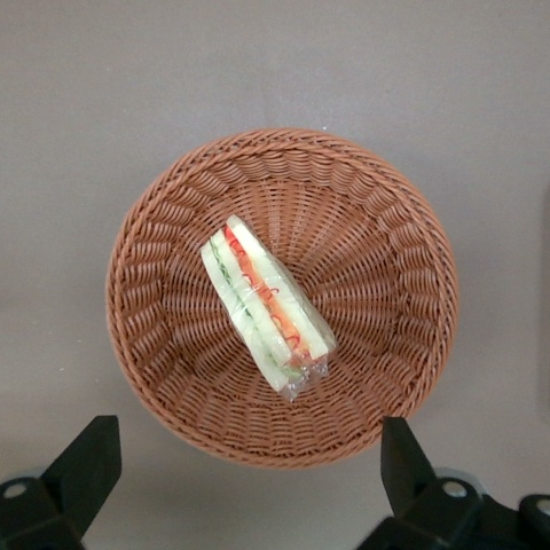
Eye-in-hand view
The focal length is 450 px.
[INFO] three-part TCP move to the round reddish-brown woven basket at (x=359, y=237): 0.077 meters right, 0.051 meters up, 0.243 meters forward
